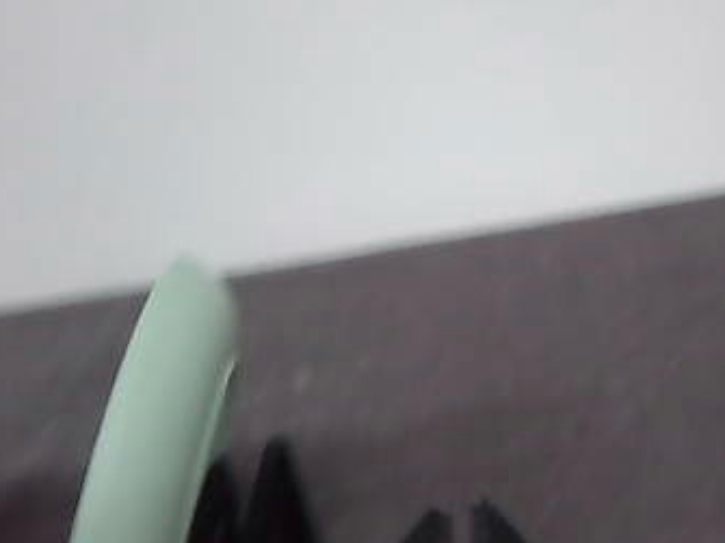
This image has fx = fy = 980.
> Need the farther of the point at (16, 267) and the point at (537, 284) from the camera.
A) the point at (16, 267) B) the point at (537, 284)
A
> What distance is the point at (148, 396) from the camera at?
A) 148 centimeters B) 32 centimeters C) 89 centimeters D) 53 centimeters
B
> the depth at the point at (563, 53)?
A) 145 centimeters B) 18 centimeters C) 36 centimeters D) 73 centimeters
D
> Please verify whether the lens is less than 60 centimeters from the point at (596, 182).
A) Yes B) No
B
